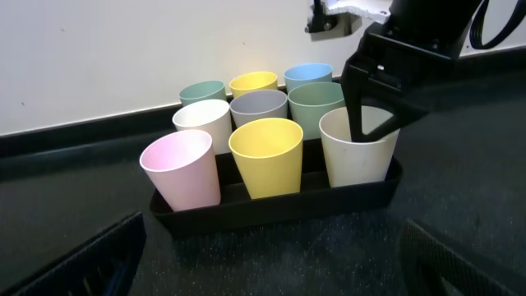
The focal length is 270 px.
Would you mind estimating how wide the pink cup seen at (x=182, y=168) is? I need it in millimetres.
69mm
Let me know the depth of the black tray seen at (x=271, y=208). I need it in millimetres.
276mm
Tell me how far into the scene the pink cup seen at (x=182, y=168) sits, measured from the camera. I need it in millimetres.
255mm
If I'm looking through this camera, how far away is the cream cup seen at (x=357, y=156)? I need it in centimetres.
25.2cm
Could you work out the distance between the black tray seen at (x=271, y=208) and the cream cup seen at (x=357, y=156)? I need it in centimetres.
10.0cm
